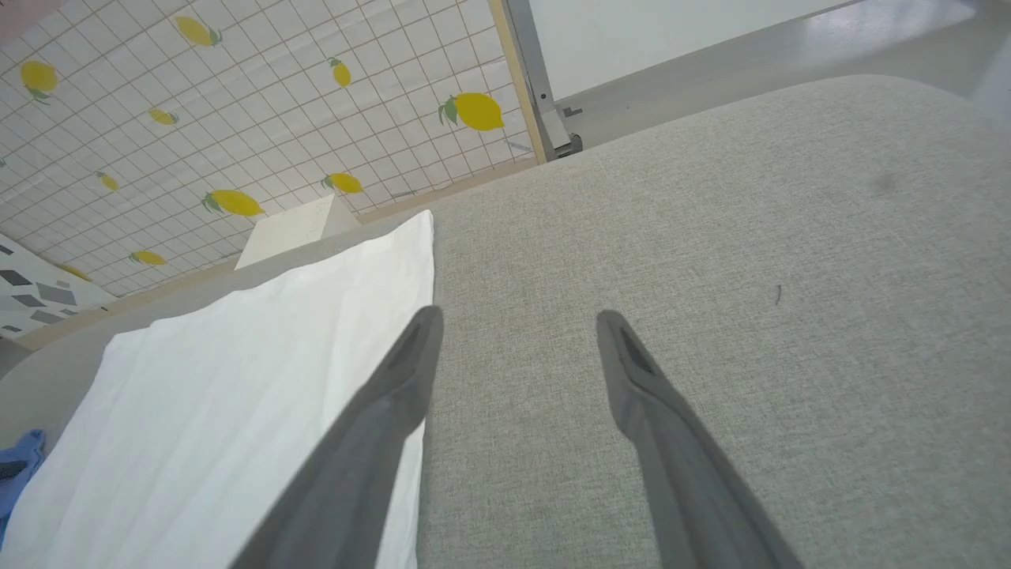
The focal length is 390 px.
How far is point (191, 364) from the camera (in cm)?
29.8
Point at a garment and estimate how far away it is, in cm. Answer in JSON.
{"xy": [236, 379], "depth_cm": 27.0}
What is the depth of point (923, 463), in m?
0.138
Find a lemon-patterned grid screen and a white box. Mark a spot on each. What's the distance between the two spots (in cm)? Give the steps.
Lemon-patterned grid screen: at (236, 95), depth ≈ 66.6 cm
White box: at (292, 229), depth ≈ 81.0 cm
Gap in the image plane ≈ 22.0 cm
Depth gap = 81.0 - 66.6 = 14.4 cm
Straight-line distance = √(gap in the image plane² + depth gap²) = √(22.0² + 14.4²) = 26.3 cm
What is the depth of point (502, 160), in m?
0.805
